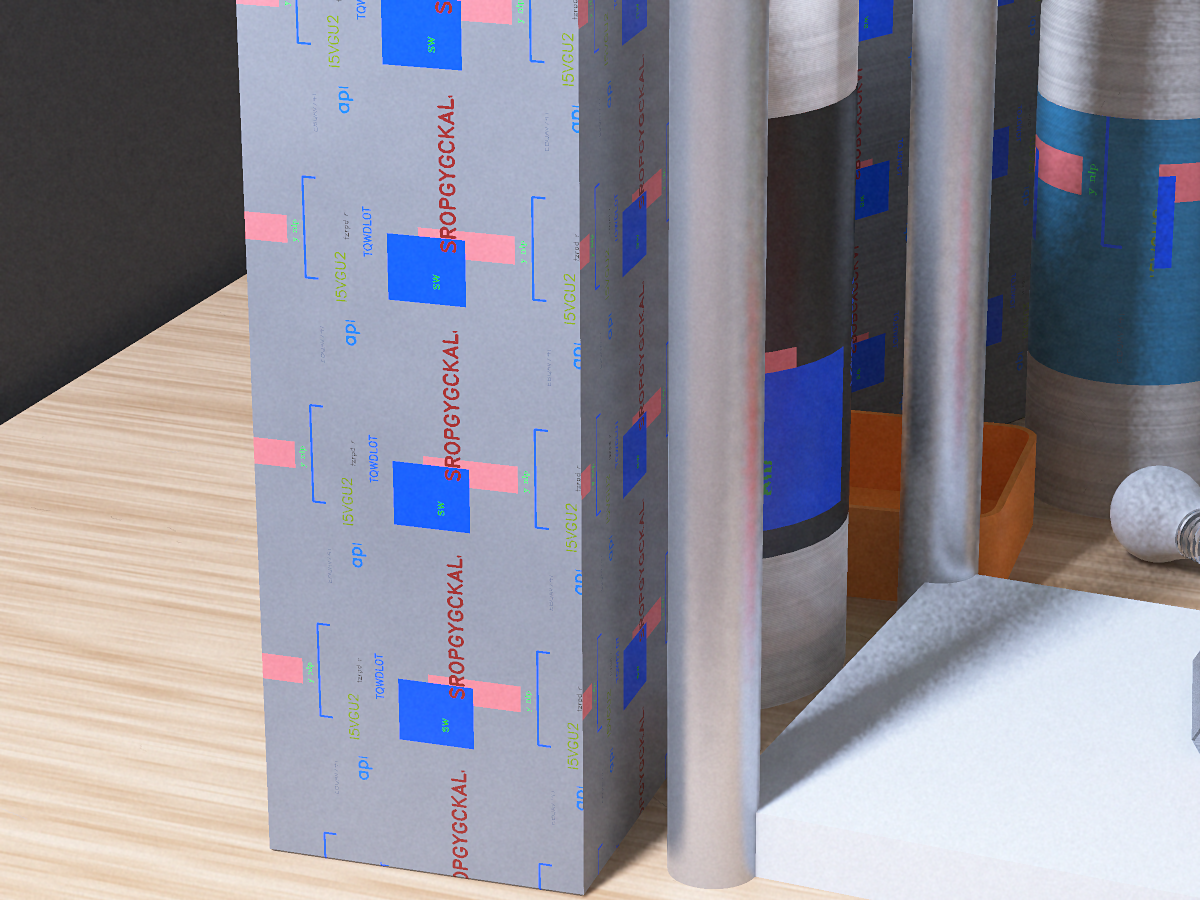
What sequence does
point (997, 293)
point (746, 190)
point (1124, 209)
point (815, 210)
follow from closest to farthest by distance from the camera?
point (746, 190), point (815, 210), point (1124, 209), point (997, 293)

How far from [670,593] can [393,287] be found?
91 millimetres

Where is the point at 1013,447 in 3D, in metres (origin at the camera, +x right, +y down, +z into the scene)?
(0.115, -0.001, 1.022)

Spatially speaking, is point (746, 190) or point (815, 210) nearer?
point (746, 190)

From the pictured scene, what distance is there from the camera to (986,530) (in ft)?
3.146

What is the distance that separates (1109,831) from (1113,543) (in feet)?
0.689

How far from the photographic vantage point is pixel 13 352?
1121 mm

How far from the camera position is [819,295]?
0.879 metres

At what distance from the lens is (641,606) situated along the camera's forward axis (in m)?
0.833

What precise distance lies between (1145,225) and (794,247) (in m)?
0.160

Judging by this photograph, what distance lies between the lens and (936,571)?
0.939m

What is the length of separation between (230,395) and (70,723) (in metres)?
0.238

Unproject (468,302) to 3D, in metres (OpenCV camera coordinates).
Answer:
(-0.028, -0.031, 0.773)

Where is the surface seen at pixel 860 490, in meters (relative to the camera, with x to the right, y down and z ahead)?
(0.073, 0.011, 1.037)

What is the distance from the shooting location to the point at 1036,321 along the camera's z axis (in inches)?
40.36

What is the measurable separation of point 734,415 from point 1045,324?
26.1 cm

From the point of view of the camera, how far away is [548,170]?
2.483 feet

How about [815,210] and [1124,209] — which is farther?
[1124,209]

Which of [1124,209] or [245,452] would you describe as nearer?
[1124,209]

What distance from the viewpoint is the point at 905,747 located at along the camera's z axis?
2.783 feet

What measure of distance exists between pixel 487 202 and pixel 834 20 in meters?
0.132

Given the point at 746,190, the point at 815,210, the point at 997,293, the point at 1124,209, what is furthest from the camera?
the point at 997,293

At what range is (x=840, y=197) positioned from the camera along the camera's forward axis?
2.879ft
